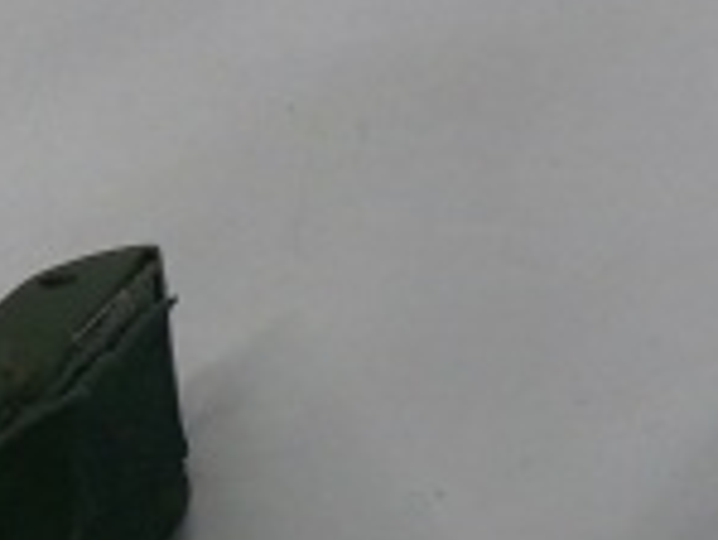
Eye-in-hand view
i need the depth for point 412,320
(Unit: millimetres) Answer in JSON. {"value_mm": 112}
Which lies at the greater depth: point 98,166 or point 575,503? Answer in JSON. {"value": "point 98,166"}
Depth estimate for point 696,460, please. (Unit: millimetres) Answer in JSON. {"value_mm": 101}
